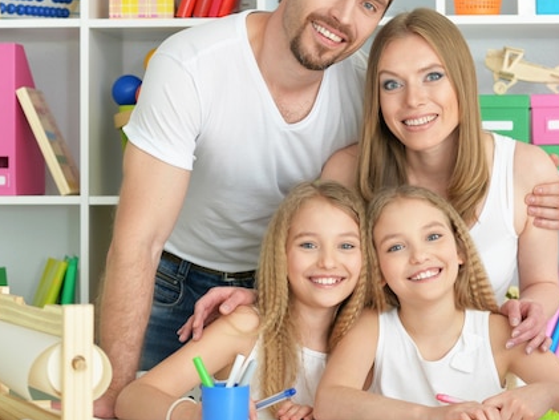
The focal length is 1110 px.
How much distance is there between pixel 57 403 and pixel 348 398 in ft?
1.50

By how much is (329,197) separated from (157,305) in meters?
0.74

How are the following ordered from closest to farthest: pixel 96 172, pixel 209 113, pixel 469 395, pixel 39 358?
pixel 39 358 → pixel 469 395 → pixel 209 113 → pixel 96 172

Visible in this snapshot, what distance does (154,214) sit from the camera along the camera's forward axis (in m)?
2.04

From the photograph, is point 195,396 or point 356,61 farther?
point 356,61

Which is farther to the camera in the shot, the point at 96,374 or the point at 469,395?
the point at 469,395

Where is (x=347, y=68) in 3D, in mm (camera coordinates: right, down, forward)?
(143, -300, 2347)

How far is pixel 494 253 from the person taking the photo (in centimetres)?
204

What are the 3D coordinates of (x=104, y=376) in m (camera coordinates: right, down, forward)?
(-0.20, 0.19, 1.27)

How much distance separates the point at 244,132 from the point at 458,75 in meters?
0.45

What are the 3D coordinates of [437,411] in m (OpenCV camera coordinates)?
(0.21, 0.27, 1.50)

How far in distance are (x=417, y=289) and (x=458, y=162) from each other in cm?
36

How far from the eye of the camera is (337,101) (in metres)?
2.29

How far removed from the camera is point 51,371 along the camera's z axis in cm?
122

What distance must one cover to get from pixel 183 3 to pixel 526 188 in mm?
1182

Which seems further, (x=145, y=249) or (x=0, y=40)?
(x=0, y=40)

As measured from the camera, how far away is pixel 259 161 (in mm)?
2257

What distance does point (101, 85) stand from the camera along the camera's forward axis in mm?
3012

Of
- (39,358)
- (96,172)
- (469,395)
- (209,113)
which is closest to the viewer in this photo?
(39,358)

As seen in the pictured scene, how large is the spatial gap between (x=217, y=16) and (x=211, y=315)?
122cm

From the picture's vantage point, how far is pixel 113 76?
311cm

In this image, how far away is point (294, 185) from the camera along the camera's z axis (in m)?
2.29

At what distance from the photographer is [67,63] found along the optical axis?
3244 millimetres
